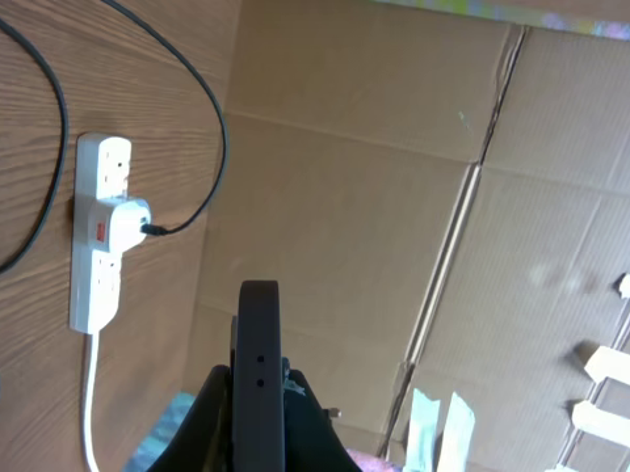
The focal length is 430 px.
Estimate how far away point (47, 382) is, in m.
0.432
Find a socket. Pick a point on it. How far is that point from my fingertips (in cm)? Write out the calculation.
Where the fingertips would meet: at (260, 387), depth ~ 9.5 cm
Socket: at (110, 215), depth ~ 38.6 cm
Ahead = object depth - fingertip depth = 38.6 - 9.5 = 29.1 cm
Right of the fingertips ~ -13.8 cm
Down from the fingertips ~ -5.3 cm
Straight-line distance = sqrt(ahead**2 + right**2 + down**2) = sqrt(29.1**2 + (-13.8)**2 + (-5.3)**2) = 32.6 cm
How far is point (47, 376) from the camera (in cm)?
42.9
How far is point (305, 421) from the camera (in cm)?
6.8
